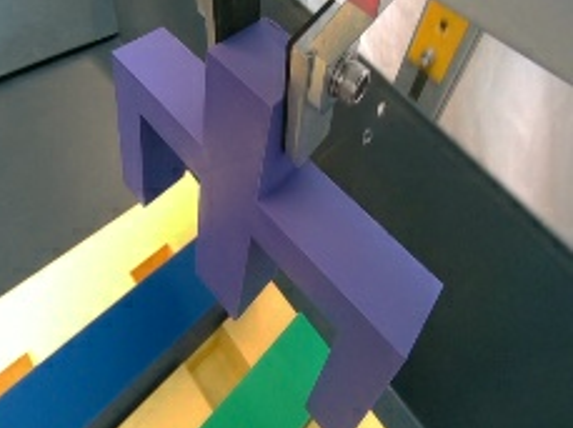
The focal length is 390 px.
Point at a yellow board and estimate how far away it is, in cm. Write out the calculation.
Pixel: (441, 31)
Edge pixels: (417, 32), (457, 51)
Apparent size = sqrt((457 - 417)^2 + (51 - 32)^2) = 44 px
Physical size: about 3.2 cm
Depth = focal length * physical size / apparent size = 390 * 3.2 / 44 = 28.4 cm
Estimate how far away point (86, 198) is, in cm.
36.3
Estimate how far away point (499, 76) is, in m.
0.32
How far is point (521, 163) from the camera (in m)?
0.32
